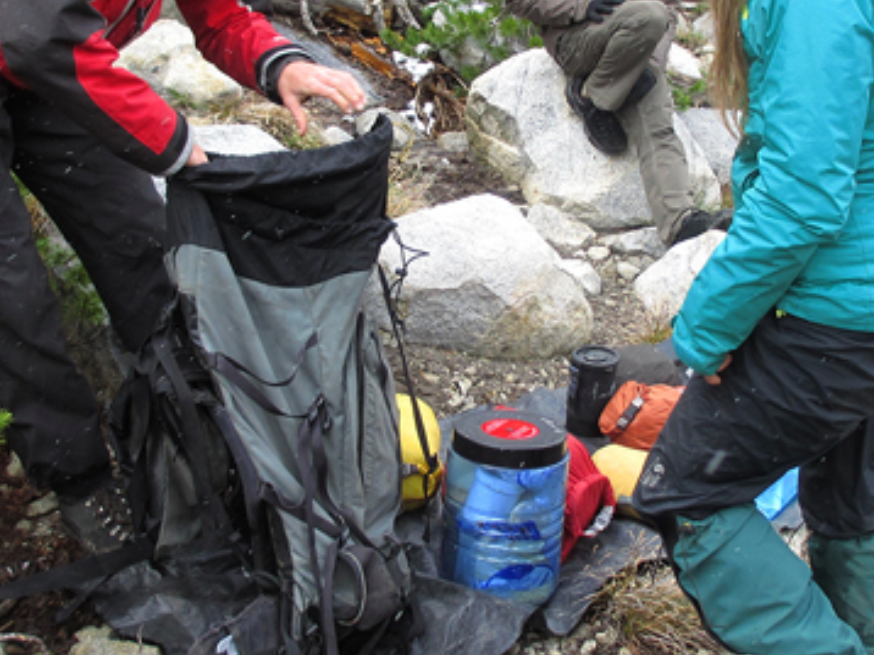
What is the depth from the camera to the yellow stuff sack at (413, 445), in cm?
317.8
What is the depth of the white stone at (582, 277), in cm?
524.6
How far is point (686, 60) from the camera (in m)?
7.80
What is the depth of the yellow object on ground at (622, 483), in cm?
351.4
